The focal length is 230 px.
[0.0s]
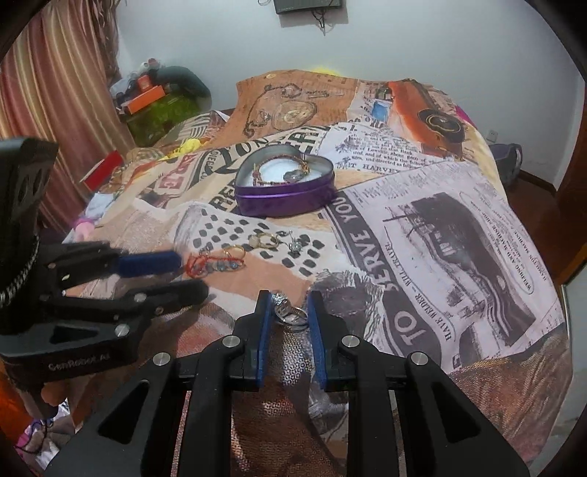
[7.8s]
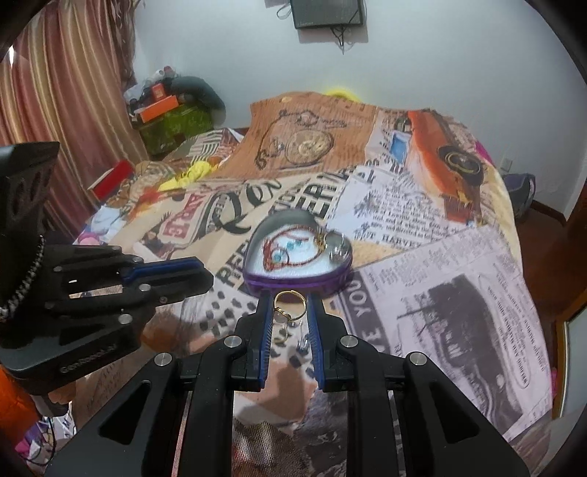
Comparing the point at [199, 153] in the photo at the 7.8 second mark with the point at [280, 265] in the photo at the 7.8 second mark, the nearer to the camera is the point at [280, 265] in the photo at the 7.8 second mark.
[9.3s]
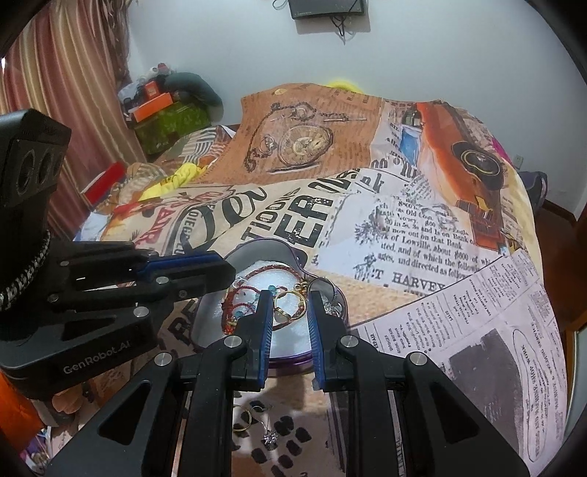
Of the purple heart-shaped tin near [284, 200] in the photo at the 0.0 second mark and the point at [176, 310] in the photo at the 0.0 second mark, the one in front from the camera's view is the point at [176, 310] in the photo at the 0.0 second mark.
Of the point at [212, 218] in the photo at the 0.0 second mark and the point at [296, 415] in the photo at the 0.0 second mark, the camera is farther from the point at [212, 218] in the photo at the 0.0 second mark.
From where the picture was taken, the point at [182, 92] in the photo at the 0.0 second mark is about 130.7 cm away.
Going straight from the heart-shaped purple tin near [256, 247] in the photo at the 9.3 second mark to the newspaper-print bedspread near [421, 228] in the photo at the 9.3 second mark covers 15.7 cm.
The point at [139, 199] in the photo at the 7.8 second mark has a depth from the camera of 41.2 cm.
